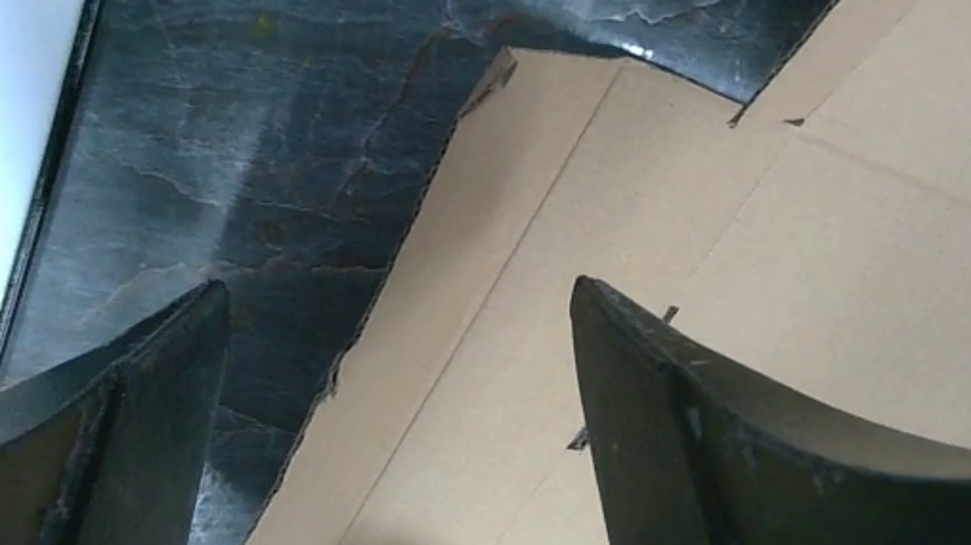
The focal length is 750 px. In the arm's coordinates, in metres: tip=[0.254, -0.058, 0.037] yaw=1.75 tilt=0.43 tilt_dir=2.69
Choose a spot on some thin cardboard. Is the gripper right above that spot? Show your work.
Thin cardboard: at (819, 234)
Going straight down, the gripper lands at: (367, 219)
Offset right in the image ≈ 0.134 m
Offset up in the image ≈ -0.028 m
Image right, in the arm's axes = (cos(yaw), sin(yaw)) = (cos(1.75), sin(1.75)) = (-0.178, 0.984)
Image up, in the arm's axes = (-sin(yaw), cos(yaw)) = (-0.984, -0.178)
Move = offset right · image right + offset up · image up = 0.134 · (-0.178, 0.984) + (-0.028) · (-0.984, -0.178) = (0.004, 0.137) m
New position = tip + move = (0.254, -0.058) + (0.004, 0.137) = (0.258, 0.079) m
Distance to move = √(0.004² + 0.137²) = 0.137 m
Lined up (within 0.02 m)? 0.137 ≥ 0.02, so no
